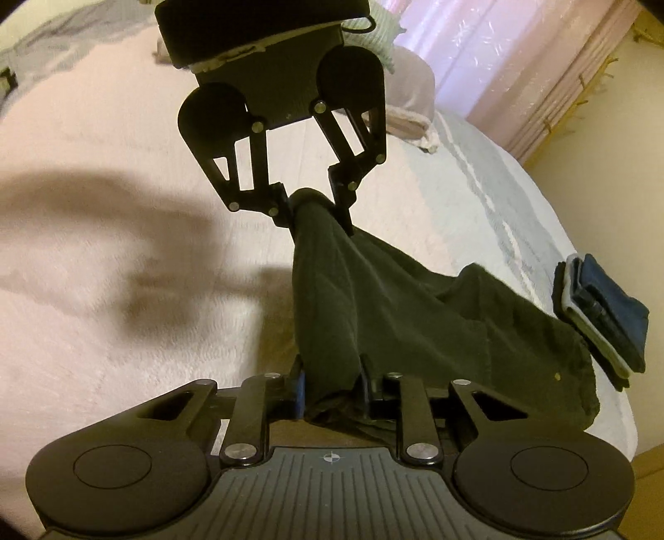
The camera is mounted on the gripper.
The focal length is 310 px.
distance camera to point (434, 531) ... 36 mm
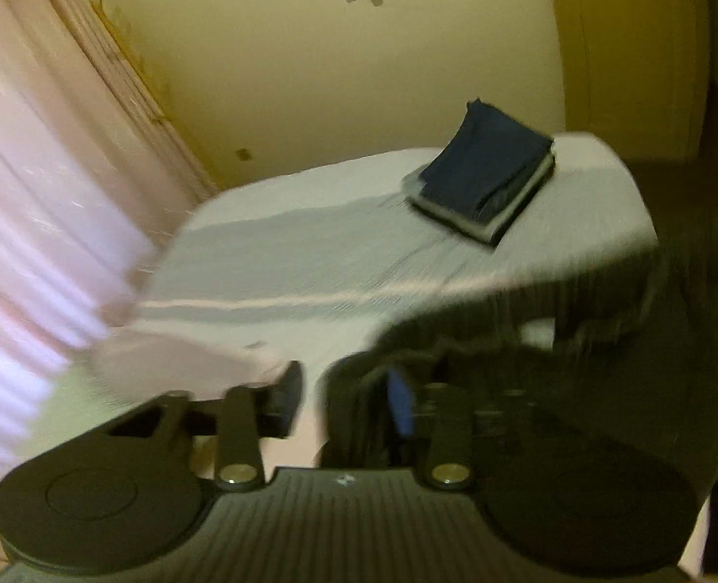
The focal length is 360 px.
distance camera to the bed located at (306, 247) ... 836 mm
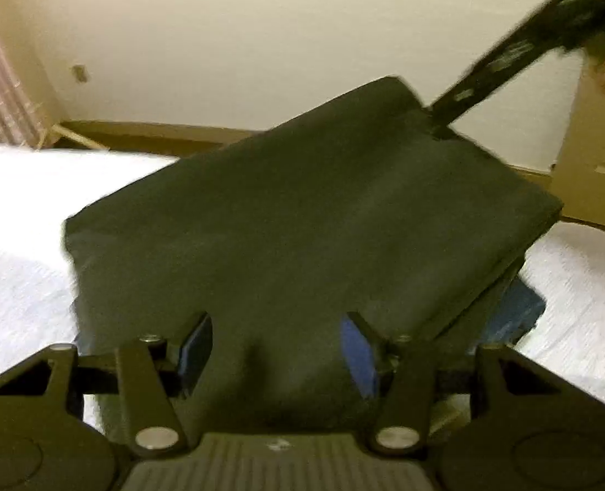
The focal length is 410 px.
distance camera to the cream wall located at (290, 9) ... 1080 mm
